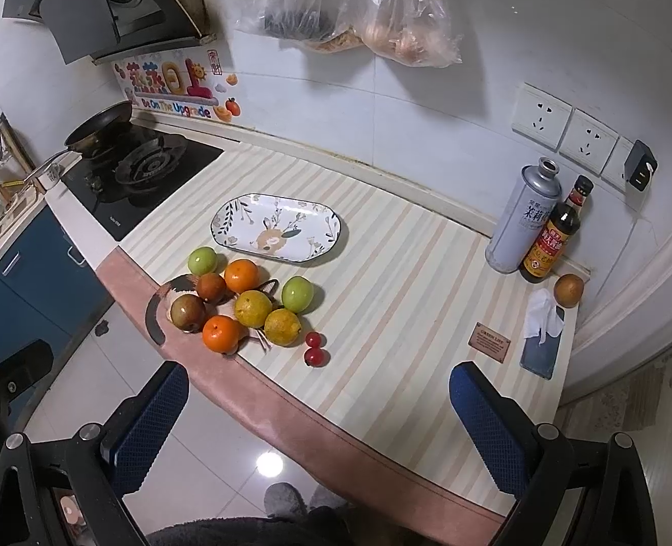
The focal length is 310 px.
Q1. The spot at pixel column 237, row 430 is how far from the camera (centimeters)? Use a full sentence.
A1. The distance from the camera to the spot at pixel column 237, row 430 is 110.7cm.

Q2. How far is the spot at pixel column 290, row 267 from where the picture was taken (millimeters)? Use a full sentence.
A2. Along the camera's viewing axis, the spot at pixel column 290, row 267 is 592mm out.

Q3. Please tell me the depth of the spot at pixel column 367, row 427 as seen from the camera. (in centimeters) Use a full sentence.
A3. The spot at pixel column 367, row 427 sits 42.5cm from the camera.

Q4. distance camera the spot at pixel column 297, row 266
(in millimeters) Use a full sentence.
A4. The spot at pixel column 297, row 266 appears at a camera distance of 592mm.

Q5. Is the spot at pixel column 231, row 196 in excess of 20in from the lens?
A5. Yes.

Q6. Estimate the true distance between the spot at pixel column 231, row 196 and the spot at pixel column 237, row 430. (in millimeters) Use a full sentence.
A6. distance from the spot at pixel column 231, row 196 to the spot at pixel column 237, row 430 is roughly 917mm

